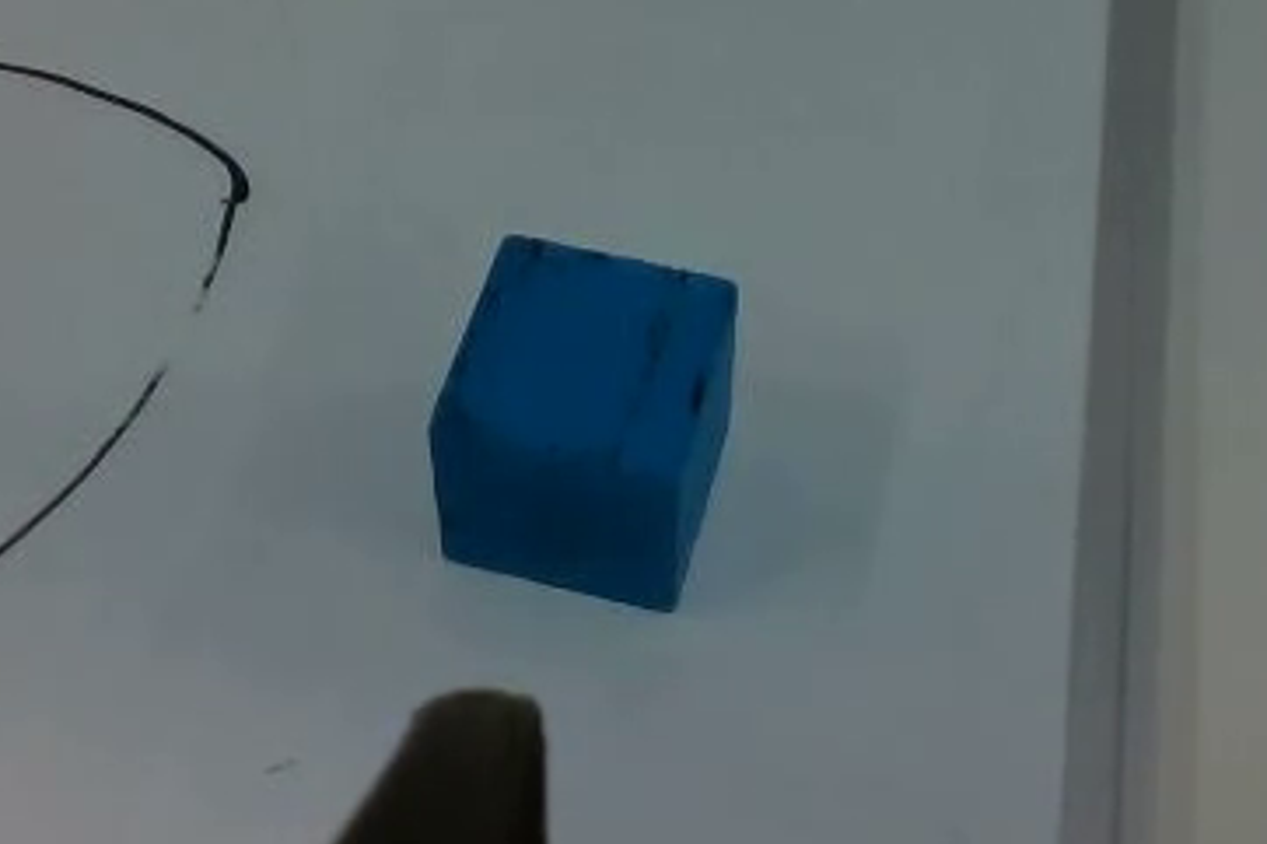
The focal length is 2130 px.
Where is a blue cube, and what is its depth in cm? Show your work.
Location: (582, 425)
Edge pixels: (540, 583), (622, 257)
Apparent span = sqrt((622 - 540)**2 + (583 - 257)**2) = 336 px
Actual span ~ 6.7 cm
Depth = focal length * actual span / apparent span = 2130 * 6.7 / 336 = 42.5 cm
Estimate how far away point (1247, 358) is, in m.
0.464
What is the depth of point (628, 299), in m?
0.412
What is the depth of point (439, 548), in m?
0.433
